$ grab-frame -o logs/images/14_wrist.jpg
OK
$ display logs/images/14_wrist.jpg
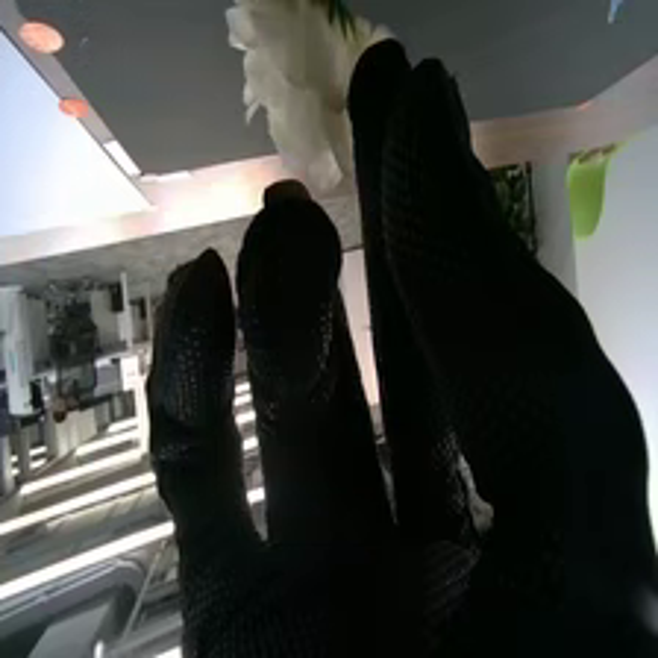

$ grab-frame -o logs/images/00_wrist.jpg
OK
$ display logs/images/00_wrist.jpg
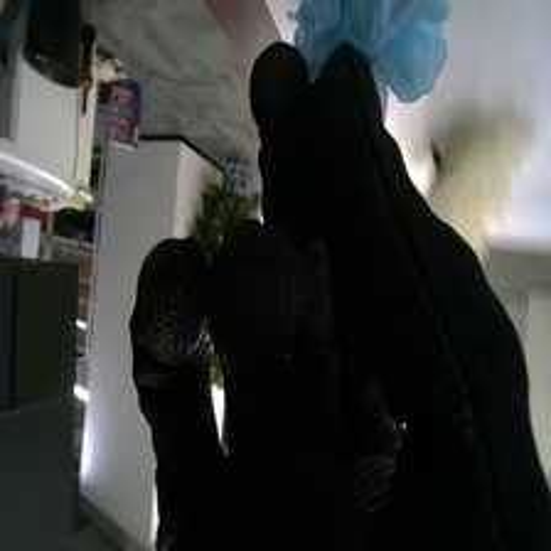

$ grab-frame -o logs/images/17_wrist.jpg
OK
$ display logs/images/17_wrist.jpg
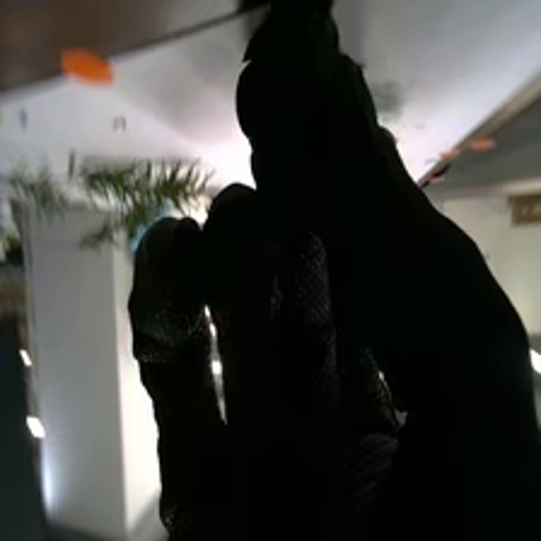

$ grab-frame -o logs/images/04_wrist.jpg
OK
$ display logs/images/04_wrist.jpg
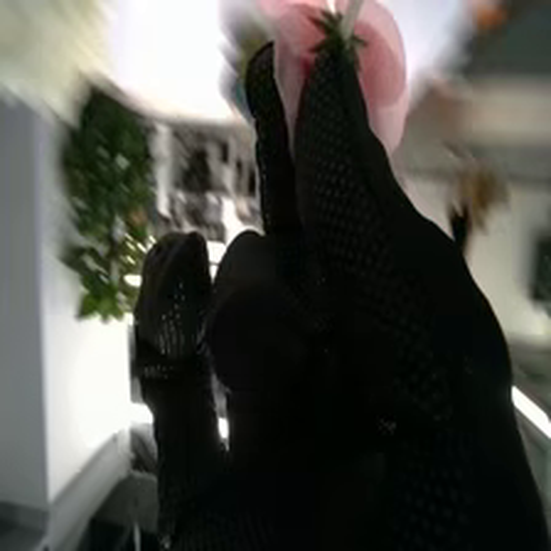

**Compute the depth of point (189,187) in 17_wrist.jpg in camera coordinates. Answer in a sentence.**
Point (189,187) in 17_wrist.jpg has a depth from the camera of 183 mm.

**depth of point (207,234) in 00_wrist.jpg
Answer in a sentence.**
In camera coordinates, point (207,234) in 00_wrist.jpg has a depth of 2514 mm.

